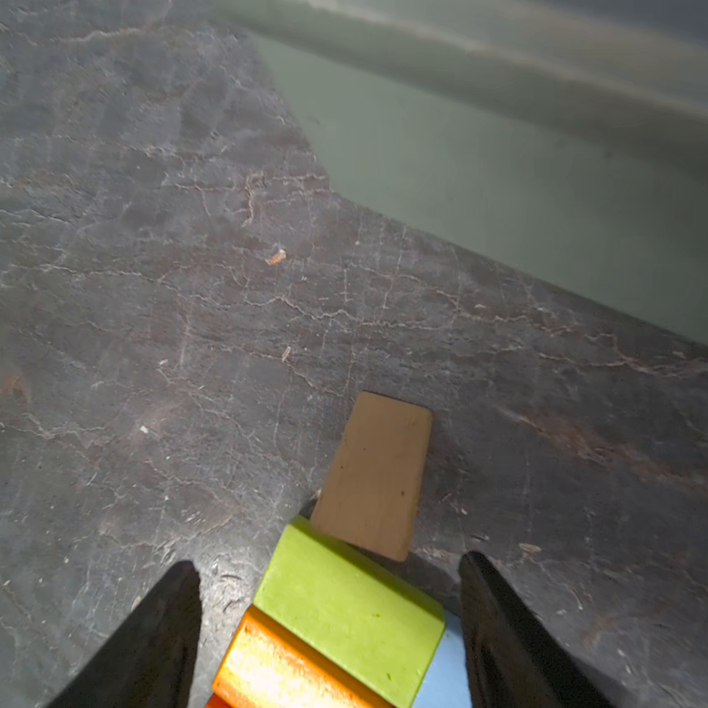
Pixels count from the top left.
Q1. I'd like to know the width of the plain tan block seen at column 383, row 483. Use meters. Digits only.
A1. 0.031

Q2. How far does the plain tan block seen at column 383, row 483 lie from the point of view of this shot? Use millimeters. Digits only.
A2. 142

